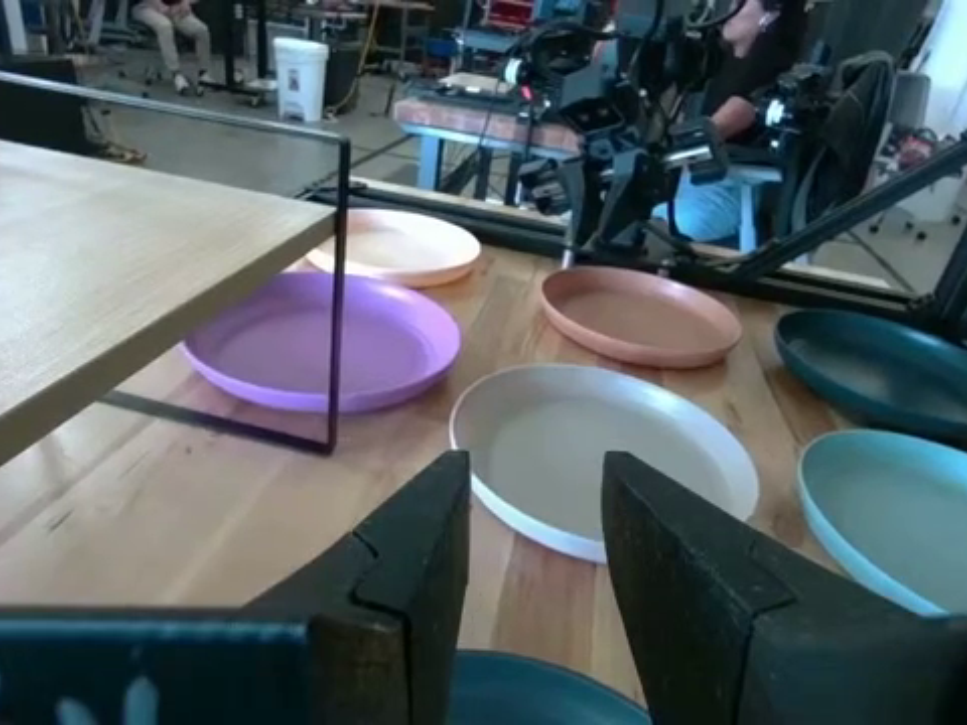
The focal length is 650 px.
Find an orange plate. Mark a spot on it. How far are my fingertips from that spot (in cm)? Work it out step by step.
Where the fingertips would meet: pixel (546, 482), depth ≈ 11.0 cm
Orange plate: pixel (635, 315), depth ≈ 63.1 cm
Forward = object depth - fingertip depth = 63.1 - 11.0 = 52.1 cm
Right of the fingertips ≈ 13.4 cm
Down from the fingertips ≈ -7.1 cm
Distance = √(forward² + right² + down²) = √(52.1² + 13.4² + (-7.1)²) = 54.3 cm
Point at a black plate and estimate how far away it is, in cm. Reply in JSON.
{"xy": [905, 381], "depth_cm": 58.1}
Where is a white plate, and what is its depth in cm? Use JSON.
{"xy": [542, 415], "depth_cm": 44.7}
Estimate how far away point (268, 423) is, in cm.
39.7
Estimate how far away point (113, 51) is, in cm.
375.1
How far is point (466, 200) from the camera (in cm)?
84.8
